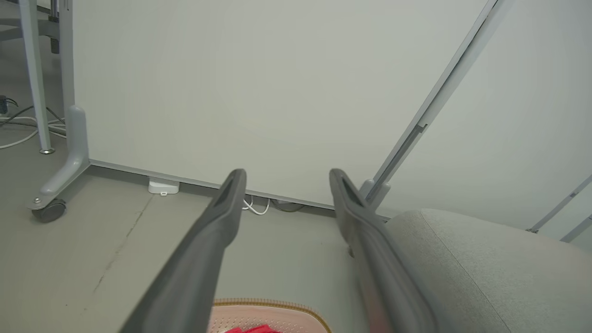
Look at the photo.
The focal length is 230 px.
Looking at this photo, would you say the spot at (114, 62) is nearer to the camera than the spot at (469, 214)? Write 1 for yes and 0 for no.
1
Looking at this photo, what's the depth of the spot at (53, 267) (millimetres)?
473mm
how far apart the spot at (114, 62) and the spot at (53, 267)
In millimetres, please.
500mm
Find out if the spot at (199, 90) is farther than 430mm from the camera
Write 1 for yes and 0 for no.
1
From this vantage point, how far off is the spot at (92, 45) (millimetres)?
520mm
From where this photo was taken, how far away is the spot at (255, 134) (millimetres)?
704mm
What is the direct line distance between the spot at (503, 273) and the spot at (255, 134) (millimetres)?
681mm
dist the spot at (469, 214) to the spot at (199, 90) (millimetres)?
1285mm
